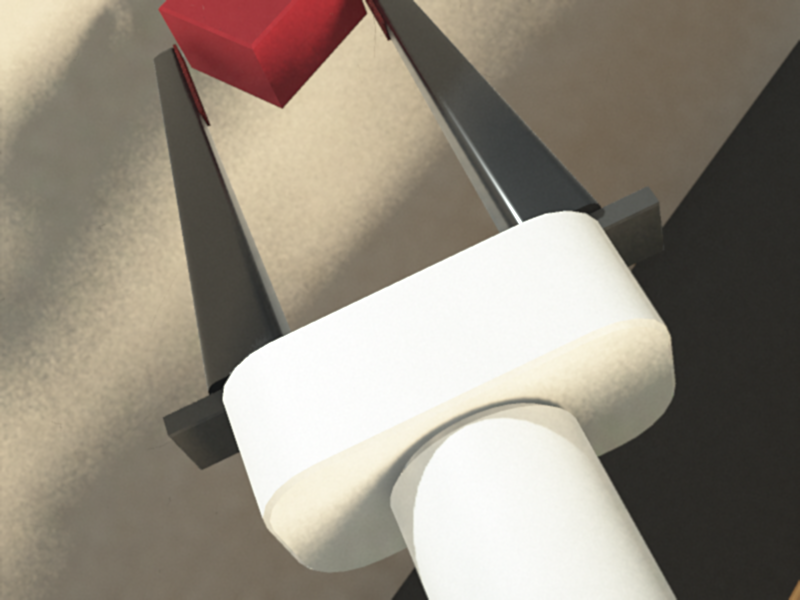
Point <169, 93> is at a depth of 32.1 centimetres.
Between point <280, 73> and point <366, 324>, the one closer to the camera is point <366, 324>.
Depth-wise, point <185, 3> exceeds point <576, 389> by 9.0 centimetres.
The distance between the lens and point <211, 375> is 25.7 centimetres.
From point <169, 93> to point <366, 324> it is 11.9 centimetres.
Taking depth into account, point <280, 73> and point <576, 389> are 13.8 centimetres apart.
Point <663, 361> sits 24.1 centimetres from the camera.
